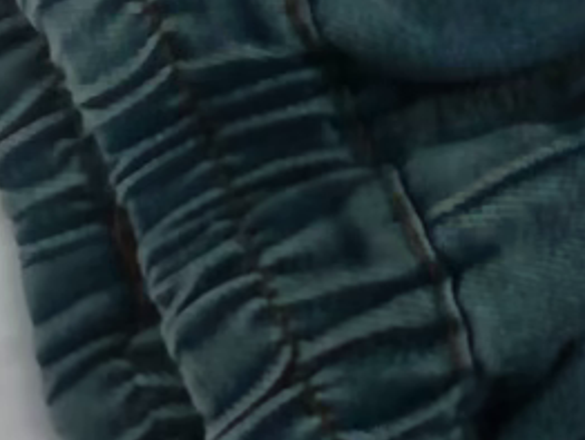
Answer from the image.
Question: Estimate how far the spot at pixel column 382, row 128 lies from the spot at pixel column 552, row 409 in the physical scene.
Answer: The vector from the spot at pixel column 552, row 409 to the spot at pixel column 382, row 128 has a length of 4.9 centimetres.

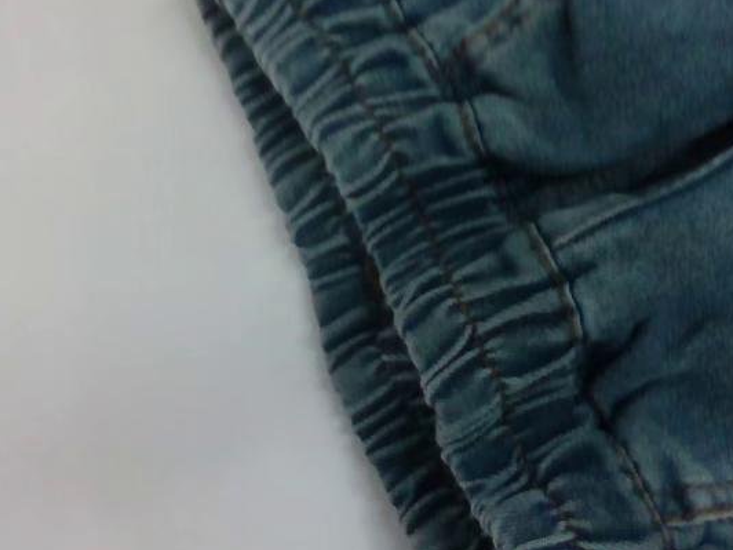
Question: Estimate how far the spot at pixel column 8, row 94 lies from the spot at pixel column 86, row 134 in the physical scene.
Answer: The vector from the spot at pixel column 86, row 134 to the spot at pixel column 8, row 94 has a length of 2.7 centimetres.

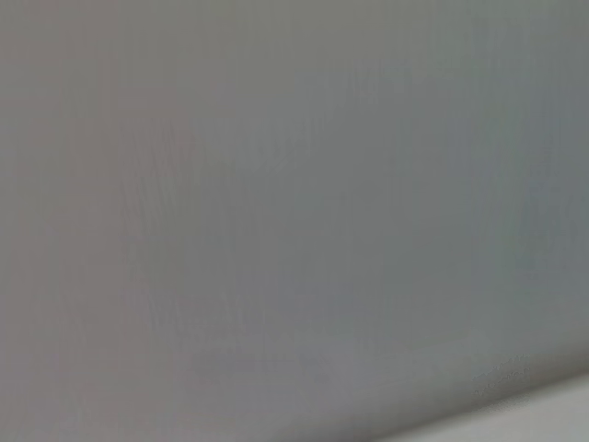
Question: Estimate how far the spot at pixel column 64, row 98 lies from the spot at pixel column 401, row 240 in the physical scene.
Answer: The vector from the spot at pixel column 401, row 240 to the spot at pixel column 64, row 98 has a length of 20.7 centimetres.

